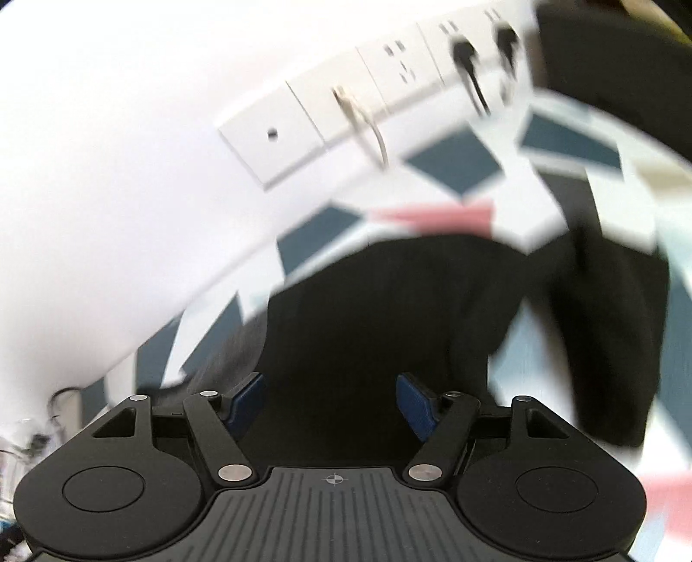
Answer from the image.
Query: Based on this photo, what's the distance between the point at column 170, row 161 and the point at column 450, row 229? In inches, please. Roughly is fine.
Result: 11
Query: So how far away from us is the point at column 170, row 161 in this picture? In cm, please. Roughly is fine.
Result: 28
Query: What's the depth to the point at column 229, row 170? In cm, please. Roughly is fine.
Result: 31
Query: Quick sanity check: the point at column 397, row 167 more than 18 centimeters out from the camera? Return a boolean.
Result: True
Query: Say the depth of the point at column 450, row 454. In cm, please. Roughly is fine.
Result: 6
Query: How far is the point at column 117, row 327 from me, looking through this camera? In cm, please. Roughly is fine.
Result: 39
